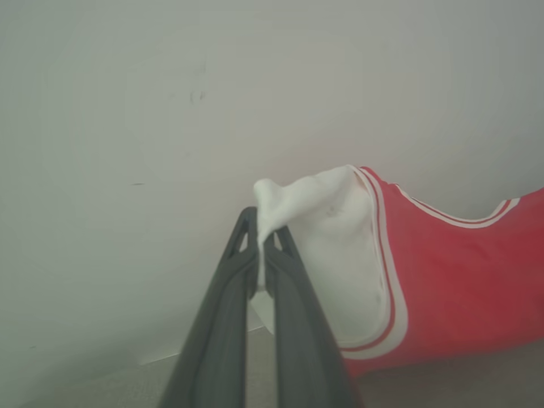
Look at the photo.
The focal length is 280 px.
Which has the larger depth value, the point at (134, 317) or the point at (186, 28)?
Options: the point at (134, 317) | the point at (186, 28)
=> the point at (134, 317)
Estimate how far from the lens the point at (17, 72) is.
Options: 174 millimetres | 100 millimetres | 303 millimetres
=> 303 millimetres
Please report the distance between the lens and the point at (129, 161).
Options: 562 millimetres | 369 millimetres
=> 369 millimetres
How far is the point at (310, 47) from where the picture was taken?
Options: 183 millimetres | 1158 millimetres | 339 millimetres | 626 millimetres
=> 339 millimetres
